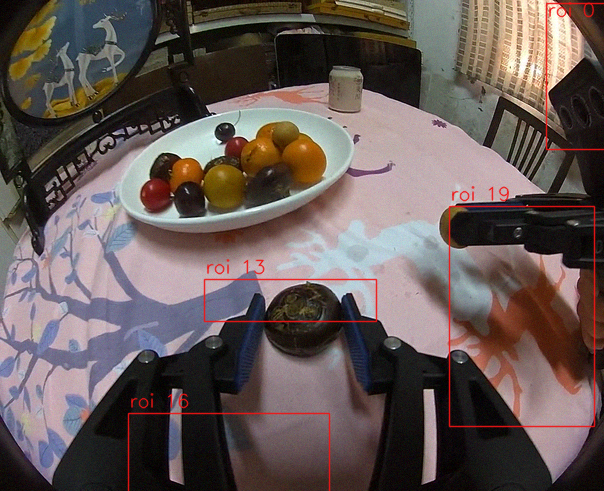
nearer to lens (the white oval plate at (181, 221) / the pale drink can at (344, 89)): the white oval plate
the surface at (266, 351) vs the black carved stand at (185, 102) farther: the black carved stand at (185, 102)
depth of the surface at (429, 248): 16.7 cm
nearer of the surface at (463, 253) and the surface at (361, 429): the surface at (361, 429)
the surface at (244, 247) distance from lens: 17.0 cm
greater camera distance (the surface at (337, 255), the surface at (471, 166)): the surface at (471, 166)
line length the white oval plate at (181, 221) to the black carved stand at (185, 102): 34.3 cm
